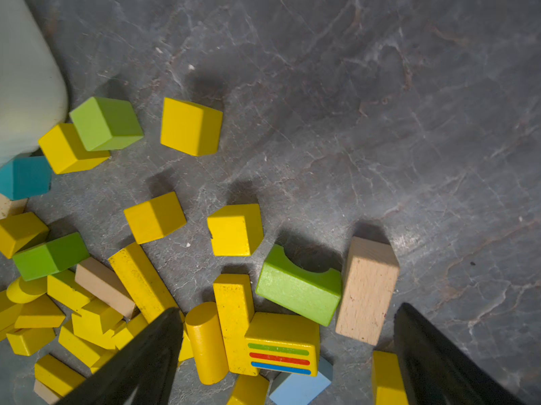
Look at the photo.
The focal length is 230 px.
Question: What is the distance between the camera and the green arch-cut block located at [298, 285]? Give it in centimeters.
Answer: 16.2 centimeters.

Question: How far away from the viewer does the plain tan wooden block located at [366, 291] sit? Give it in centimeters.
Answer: 14.7 centimeters.

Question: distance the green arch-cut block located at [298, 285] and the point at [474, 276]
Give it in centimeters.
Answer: 12.5 centimeters.

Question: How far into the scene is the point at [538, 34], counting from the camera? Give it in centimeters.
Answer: 11.2 centimeters.

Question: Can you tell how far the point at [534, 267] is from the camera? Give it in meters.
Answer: 0.140 meters.

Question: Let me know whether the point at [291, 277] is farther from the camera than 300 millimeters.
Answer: No.

